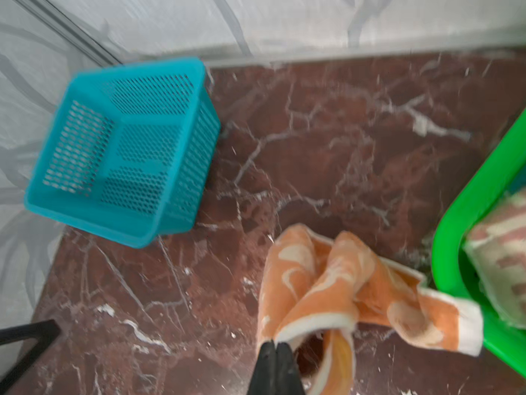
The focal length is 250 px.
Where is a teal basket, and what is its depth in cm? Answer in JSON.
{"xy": [122, 168], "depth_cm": 53.5}
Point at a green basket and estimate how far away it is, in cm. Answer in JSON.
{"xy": [525, 346], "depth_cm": 17.4}
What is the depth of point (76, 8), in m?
0.510
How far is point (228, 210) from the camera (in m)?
0.411
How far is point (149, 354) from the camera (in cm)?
40.6
